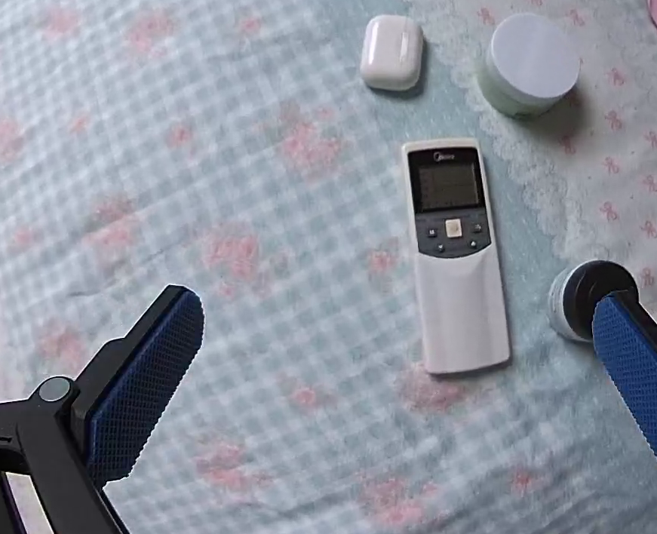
1. What's the spatial distance between the spot at <165, 352> and the spot at <268, 294> (centimetres)? A rough figure will do. Return JSON.
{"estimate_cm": 21}
2. is the spot at <165, 352> behind the spot at <361, 478> depth-wise
Return JSON.
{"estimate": false}
3. Less than 17cm between the lens and the spot at <636, 211>? Return JSON.
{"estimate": false}
4. What's the range from the camera to the spot at <268, 294> (centimetres)? A rough figure will do. Return JSON.
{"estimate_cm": 32}
5. Of the spot at <29, 253> and the spot at <635, 426>, which has the smaller depth? Return JSON.
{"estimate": "spot at <635, 426>"}
6. Could you check if the spot at <490, 283> is closer to the camera than 58cm? Return JSON.
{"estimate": true}
7. The spot at <635, 426> and the spot at <636, 211>: distance (centimetres)? A rough figure will do. Return JSON.
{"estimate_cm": 17}
